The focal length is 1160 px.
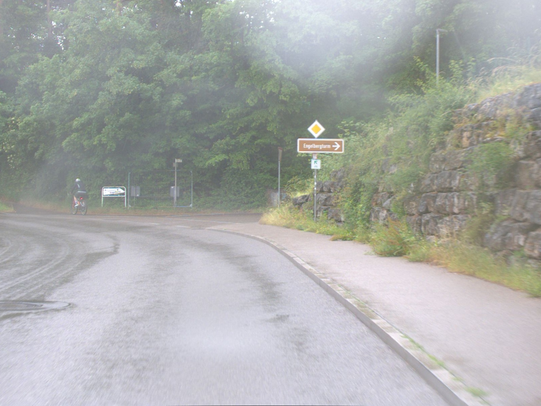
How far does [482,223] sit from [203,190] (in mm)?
38826

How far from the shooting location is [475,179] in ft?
61.3

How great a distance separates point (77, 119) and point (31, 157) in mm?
7050

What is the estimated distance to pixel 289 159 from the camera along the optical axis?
55.0m

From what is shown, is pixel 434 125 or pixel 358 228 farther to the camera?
pixel 358 228

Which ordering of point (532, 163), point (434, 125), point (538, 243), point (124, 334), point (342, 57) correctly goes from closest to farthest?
point (124, 334) < point (538, 243) < point (532, 163) < point (434, 125) < point (342, 57)

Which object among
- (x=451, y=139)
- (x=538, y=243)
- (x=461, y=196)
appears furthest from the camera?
(x=451, y=139)

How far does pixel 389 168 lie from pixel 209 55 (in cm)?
2471

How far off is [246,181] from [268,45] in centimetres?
679

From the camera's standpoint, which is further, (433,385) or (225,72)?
(225,72)

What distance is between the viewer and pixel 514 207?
1786 centimetres

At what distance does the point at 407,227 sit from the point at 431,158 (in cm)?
285

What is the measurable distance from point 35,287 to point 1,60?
2081 inches

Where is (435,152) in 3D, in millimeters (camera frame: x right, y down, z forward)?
(3675, -1123, 25855)

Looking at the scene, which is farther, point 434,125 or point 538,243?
point 434,125

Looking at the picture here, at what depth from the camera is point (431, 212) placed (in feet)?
80.0

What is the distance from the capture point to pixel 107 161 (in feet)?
192

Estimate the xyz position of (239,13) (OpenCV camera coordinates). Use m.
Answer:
(-1.42, -8.70, 53.43)

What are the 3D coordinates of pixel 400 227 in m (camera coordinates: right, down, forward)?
(2.88, 0.55, 25.67)

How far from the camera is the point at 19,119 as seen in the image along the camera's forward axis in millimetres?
65669

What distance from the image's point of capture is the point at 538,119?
18.3 m

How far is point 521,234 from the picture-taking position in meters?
17.2

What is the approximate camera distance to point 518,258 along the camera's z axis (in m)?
16.9
